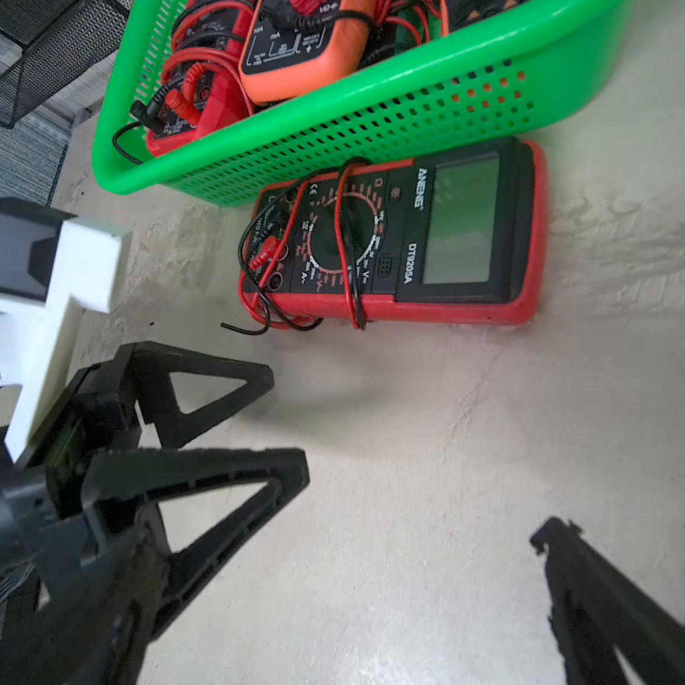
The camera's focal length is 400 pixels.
**From fingertips to the red-cased multimeter at <444, 213>, what's the distance? Roughly is fine.**
16 cm

**Where along the depth axis is the green basket at <515, 72>, counting from the camera? Roughly is fine.**
17 cm

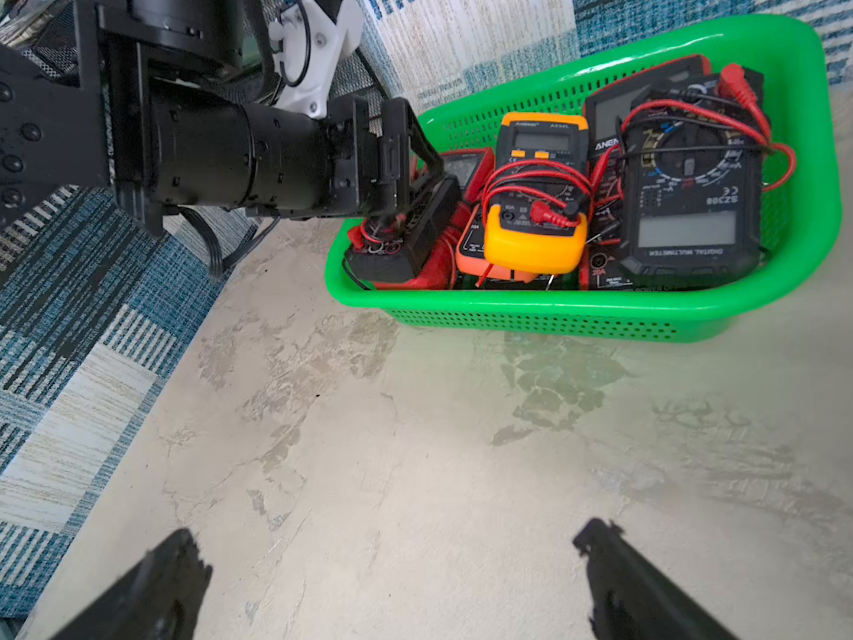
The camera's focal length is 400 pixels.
**From fingertips to the orange-and-grey ANENG handheld multimeter at <537, 195>, what's the distance? Roughly is fine.**
24 cm

**Where along the depth axis is the green basket at <774, 45>, counting from the camera? Roughly is fine.**
29 cm

